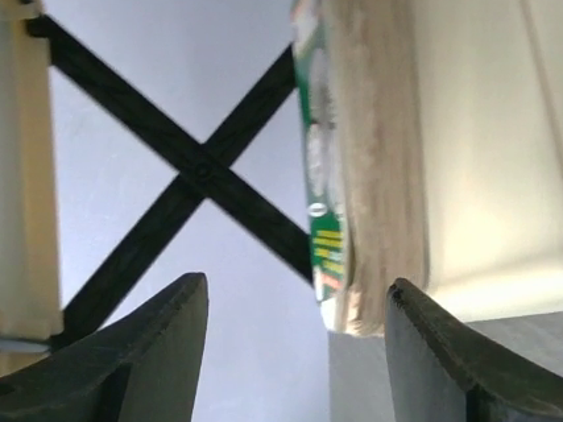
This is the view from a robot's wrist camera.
Input: Which is closer: pixel (468, 203), pixel (402, 220)?
Output: Pixel (468, 203).
Input: Pixel (235, 61) — depth?
Output: 556 mm.
Input: Judging from the image, how far is pixel (402, 220) from pixel (61, 413)?
Output: 211 mm.
